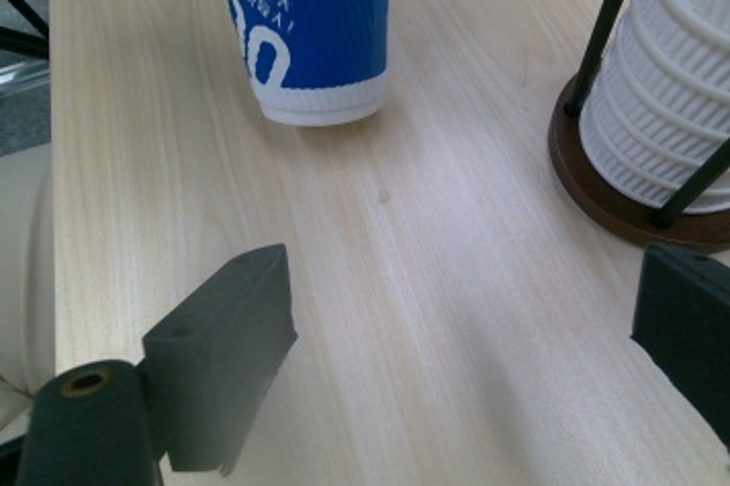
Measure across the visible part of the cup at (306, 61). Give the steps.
Actual span ≈ 5.6 cm
Edges: (246, 61), (385, 61)
Span in pixels = 385 - 246 = 139 px
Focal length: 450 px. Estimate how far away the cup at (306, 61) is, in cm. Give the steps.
Depth = focal length * actual span / span in pixels = 450 * 5.6 / 139 = 18.1 cm
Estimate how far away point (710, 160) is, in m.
0.139
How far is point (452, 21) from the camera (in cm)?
24.7
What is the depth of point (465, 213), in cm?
19.8
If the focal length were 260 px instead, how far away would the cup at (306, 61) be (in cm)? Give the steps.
Depth = focal length * actual span / span in pixels = 260 * 5.6 / 139 = 10.5 cm
